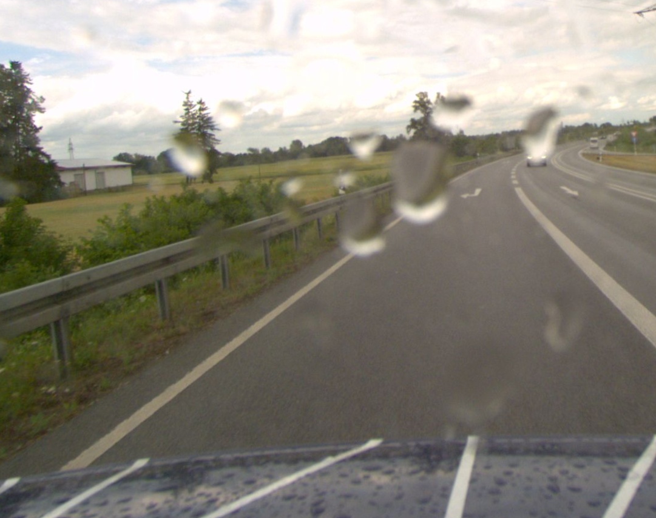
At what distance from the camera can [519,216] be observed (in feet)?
43.7

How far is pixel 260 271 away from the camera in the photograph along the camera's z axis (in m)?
9.23

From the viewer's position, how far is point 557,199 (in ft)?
55.2

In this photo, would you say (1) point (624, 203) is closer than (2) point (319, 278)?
No

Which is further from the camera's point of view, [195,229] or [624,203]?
[624,203]

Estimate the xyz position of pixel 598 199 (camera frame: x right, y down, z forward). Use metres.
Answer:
(8.66, -1.69, 16.14)

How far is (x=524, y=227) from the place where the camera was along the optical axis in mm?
11518

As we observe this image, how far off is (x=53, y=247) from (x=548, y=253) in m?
7.04

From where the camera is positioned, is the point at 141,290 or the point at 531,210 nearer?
the point at 141,290

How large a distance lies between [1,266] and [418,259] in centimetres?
572

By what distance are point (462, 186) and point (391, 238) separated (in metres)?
15.7

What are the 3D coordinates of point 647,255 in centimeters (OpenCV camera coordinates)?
(489, 6, 767)

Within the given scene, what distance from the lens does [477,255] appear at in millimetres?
8743

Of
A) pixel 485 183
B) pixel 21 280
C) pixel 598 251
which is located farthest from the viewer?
pixel 485 183

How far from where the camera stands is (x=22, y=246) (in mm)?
9680

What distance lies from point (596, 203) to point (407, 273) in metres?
10.4

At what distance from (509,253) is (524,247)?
65 cm

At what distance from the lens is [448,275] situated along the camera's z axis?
757 centimetres

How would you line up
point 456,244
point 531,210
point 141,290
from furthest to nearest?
point 531,210
point 456,244
point 141,290

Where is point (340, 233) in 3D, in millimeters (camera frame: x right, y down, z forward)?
(403, -526, 11952)

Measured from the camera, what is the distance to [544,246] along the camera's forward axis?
9.05 m

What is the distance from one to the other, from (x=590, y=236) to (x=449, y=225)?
3647mm

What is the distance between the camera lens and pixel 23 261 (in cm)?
920
